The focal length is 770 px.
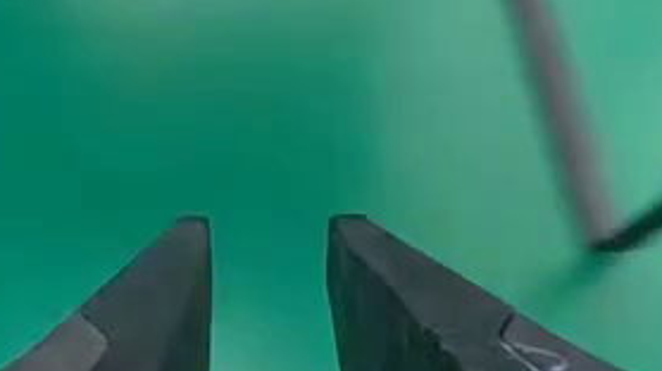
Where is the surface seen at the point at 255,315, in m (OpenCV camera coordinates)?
(-0.018, 0.029, 0.177)

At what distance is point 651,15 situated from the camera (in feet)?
0.879

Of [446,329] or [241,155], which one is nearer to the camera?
[446,329]

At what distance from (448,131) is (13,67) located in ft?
0.386

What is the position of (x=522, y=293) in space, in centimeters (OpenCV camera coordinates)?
(4.6, 2.6, 20.3)

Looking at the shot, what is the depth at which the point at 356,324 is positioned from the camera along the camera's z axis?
9.5 cm

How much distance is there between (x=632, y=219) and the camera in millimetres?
221

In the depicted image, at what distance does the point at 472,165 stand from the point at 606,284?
0.044 meters

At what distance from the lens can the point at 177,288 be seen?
8.0 centimetres

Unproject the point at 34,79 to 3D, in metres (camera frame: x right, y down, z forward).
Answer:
(-0.075, -0.027, 0.185)

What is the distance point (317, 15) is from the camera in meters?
0.223

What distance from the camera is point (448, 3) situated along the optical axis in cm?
24.2

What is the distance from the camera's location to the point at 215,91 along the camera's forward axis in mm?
201

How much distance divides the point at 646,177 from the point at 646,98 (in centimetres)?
2.9

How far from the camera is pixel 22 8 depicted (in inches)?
7.59

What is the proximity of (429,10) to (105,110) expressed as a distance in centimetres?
10.5

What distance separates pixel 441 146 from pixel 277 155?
0.047 m

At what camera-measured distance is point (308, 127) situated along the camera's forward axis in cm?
20.5

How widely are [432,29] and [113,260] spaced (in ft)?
0.391
